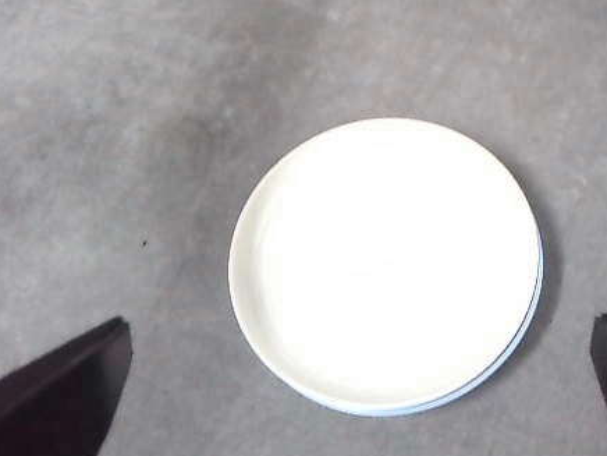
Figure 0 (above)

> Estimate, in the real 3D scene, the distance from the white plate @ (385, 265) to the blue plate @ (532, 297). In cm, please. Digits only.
10.2
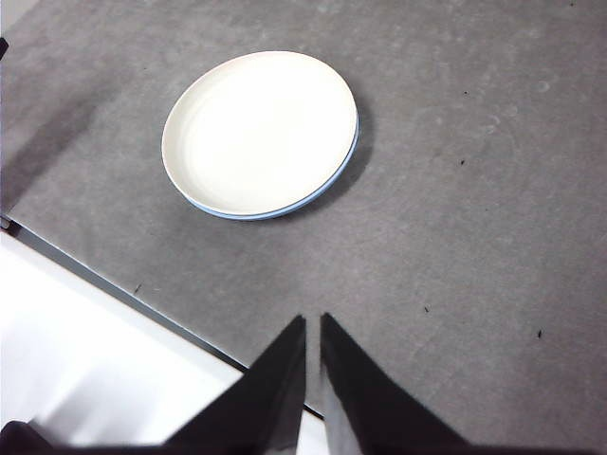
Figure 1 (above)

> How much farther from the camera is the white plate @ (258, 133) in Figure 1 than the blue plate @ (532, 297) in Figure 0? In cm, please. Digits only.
7.7
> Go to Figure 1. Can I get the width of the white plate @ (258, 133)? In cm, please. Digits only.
20.2
